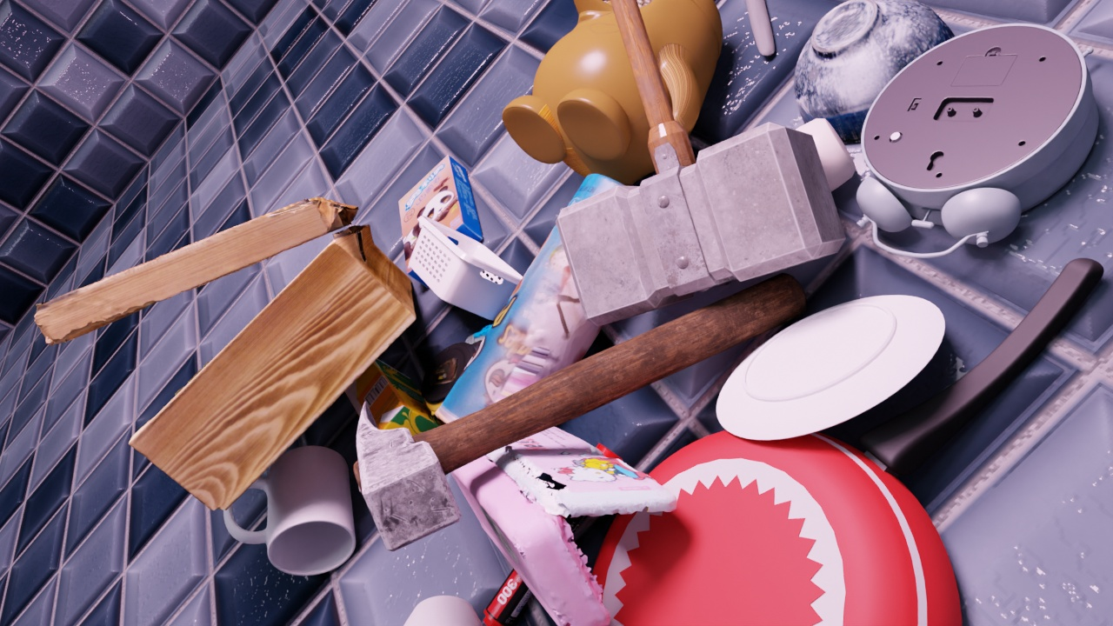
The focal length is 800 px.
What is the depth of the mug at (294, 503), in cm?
72.0
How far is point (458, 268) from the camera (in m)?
0.744
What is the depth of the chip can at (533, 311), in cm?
63.1
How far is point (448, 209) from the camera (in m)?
0.881
